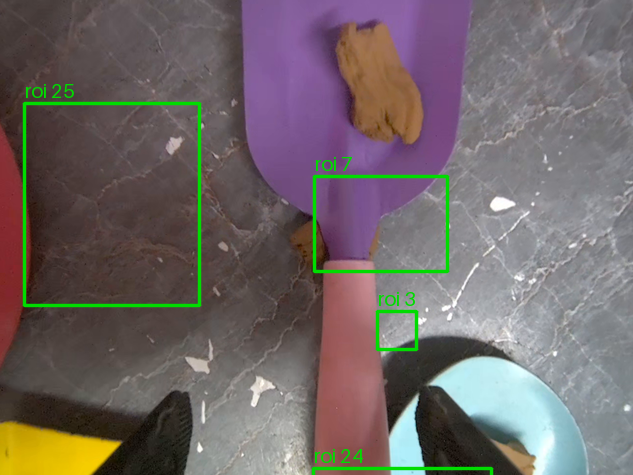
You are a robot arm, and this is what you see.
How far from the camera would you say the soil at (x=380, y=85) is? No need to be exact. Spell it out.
four inches
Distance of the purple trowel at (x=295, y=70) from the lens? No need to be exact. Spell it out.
four inches
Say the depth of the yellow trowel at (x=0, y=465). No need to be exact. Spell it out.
four inches
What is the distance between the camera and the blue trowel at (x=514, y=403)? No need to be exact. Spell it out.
five inches
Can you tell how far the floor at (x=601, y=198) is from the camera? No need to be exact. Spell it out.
five inches
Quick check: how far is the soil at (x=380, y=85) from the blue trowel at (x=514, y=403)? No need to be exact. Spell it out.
five inches
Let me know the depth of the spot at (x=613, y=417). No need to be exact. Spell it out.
five inches
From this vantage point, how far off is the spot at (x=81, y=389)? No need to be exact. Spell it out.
five inches
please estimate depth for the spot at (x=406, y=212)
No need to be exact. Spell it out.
five inches
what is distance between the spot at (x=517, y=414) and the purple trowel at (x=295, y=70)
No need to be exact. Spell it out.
six inches
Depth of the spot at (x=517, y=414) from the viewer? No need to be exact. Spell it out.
five inches
